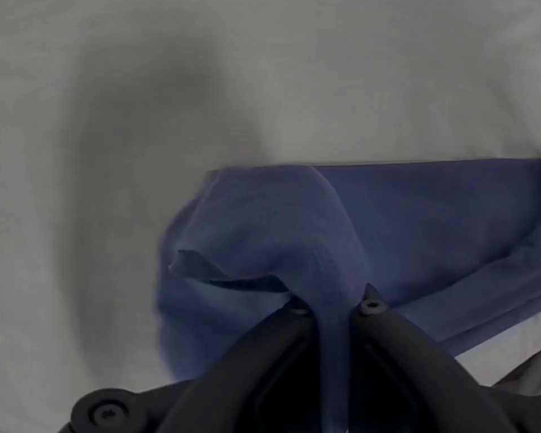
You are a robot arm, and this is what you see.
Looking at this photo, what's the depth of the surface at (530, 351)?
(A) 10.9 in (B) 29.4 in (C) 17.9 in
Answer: (A) 10.9 in
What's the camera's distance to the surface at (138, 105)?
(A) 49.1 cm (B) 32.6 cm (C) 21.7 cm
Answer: (C) 21.7 cm
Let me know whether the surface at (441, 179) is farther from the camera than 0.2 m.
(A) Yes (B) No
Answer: (A) Yes
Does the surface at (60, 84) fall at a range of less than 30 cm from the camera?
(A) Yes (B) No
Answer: (A) Yes
